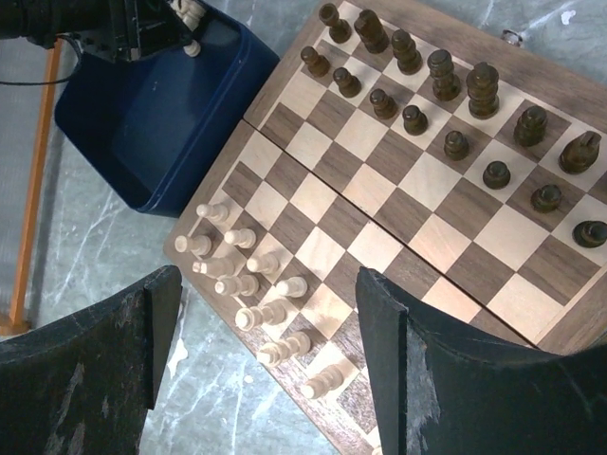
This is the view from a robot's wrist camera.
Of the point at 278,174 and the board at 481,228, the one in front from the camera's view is the board at 481,228.
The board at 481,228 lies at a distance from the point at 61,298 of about 46.1cm.
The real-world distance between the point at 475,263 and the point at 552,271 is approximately 4.2cm.
